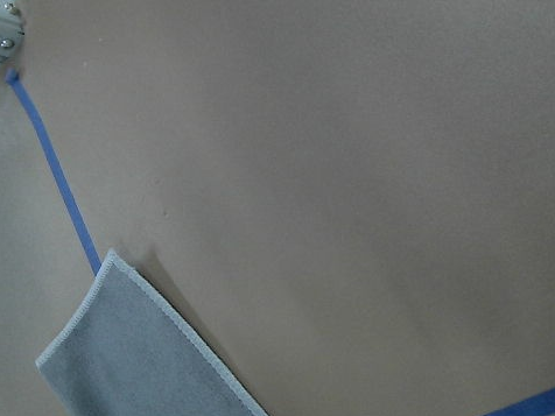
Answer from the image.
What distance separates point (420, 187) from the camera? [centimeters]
about 25.9 cm

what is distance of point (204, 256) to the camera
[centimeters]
about 32.9 cm

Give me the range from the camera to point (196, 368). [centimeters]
about 33.2 cm

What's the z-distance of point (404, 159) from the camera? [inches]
about 10.4 in

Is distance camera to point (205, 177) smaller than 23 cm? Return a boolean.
false

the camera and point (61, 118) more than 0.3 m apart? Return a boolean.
true

